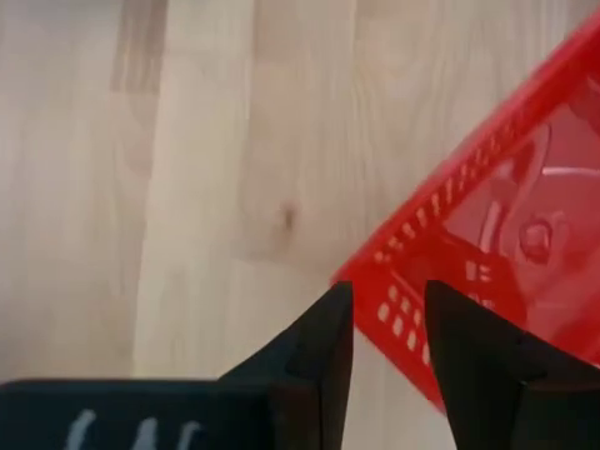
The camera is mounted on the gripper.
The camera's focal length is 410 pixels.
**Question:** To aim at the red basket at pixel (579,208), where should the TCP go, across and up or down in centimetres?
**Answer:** right by 8.5 and up by 0.4

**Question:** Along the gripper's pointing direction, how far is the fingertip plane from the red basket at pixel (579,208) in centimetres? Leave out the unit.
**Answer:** 6.6

